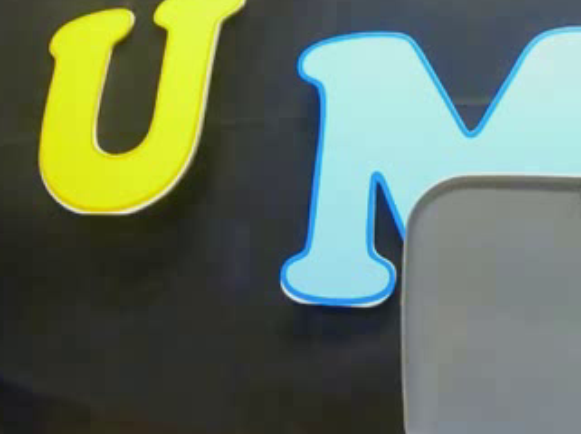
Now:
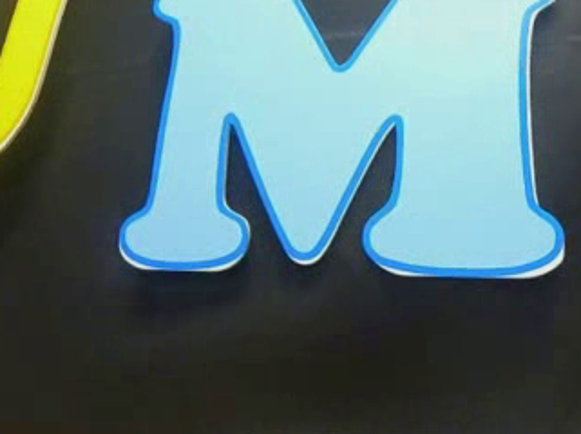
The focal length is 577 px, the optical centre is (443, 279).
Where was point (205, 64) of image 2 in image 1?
[350, 125]
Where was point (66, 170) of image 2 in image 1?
[221, 211]
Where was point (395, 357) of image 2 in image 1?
hidden
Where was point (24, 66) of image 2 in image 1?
[181, 117]
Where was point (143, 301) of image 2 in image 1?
[300, 328]
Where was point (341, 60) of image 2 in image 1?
[471, 127]
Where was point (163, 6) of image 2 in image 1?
[307, 68]
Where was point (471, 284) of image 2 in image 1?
out of view
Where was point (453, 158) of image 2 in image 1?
hidden
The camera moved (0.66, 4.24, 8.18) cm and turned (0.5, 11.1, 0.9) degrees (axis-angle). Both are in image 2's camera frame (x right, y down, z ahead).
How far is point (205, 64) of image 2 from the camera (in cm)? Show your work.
Same point in image 1: (350, 125)
Lens distortion: too large to triangulate
Depth ≈ 40.9 cm
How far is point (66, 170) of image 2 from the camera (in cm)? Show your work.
Same point in image 1: (221, 211)
Lens distortion: too large to triangulate
Depth ≈ 41.9 cm
